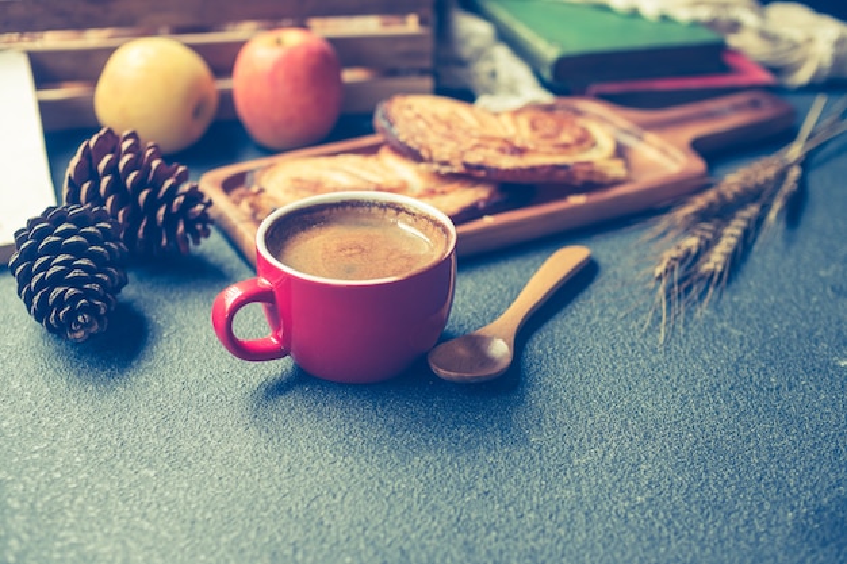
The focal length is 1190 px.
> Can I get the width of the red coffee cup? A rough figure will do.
Roughly 7 centimeters.
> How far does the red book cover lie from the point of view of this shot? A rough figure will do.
Roughly 72 centimeters from the viewpoint.
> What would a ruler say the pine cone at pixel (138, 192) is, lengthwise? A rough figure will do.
Best guess, 7 centimeters.
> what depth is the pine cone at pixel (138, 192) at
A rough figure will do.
Maybe 52 centimeters.
